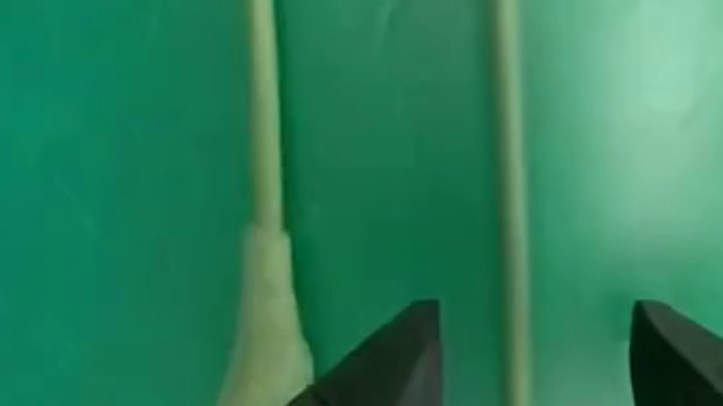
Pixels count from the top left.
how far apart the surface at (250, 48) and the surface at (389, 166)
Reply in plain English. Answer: distance from the surface at (250, 48) to the surface at (389, 166) is roughly 3 centimetres
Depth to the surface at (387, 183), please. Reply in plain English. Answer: The z-distance from the camera to the surface at (387, 183) is 12 centimetres.
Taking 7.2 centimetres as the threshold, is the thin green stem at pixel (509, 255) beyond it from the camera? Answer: yes
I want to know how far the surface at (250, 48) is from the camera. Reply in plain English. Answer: The camera is separated from the surface at (250, 48) by 12 centimetres.
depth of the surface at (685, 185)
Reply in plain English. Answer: From the lens, the surface at (685, 185) is about 11 centimetres away.
